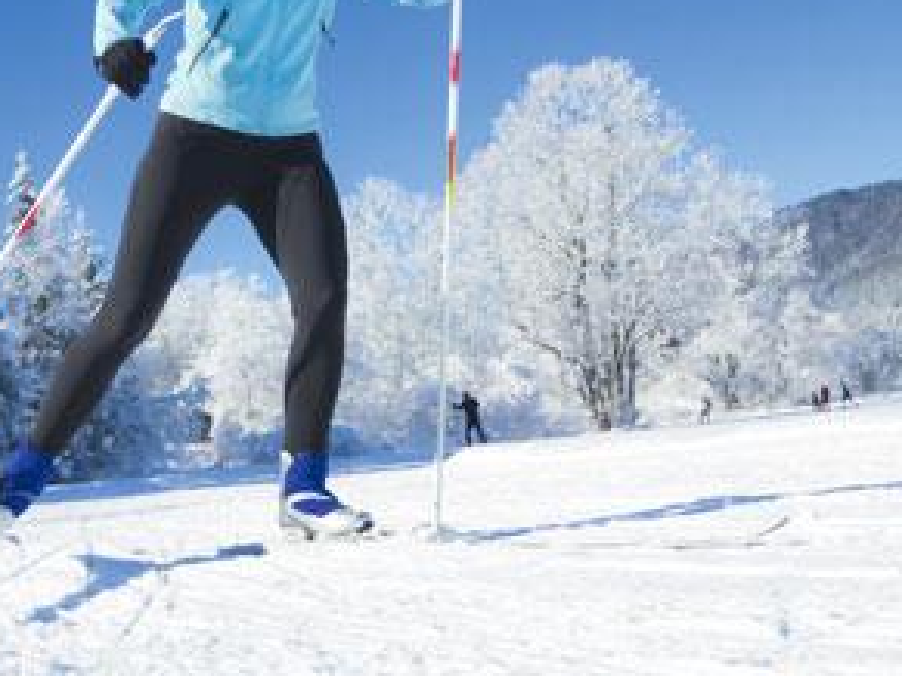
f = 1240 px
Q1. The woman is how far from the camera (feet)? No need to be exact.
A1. Roughly 8 feet.

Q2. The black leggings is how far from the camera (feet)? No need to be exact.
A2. Roughly 8 feet.

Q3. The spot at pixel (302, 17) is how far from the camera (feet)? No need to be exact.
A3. Roughly 8 feet.

